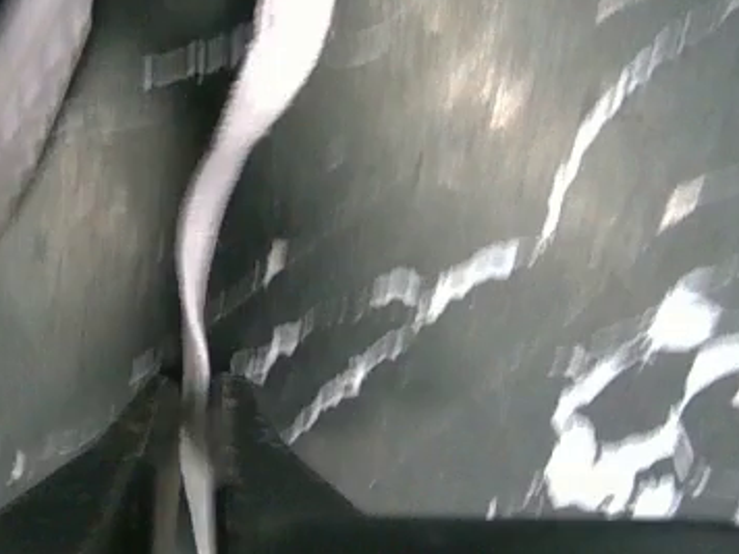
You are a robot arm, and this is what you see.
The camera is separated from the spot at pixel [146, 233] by 14.1 cm.
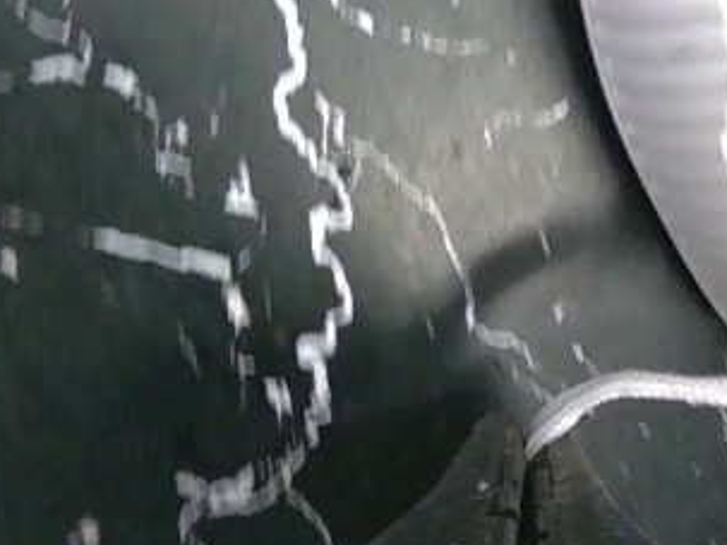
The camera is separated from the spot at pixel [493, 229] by 15.0 cm.
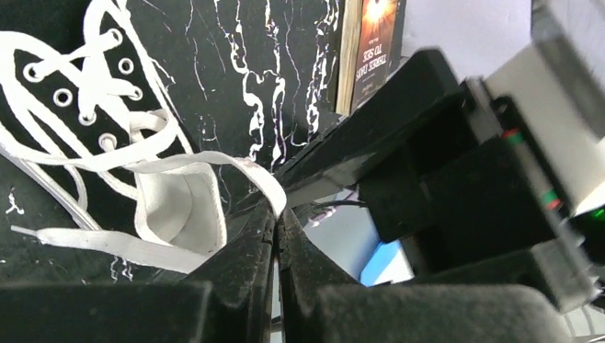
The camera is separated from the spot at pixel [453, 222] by 16.8 cm.
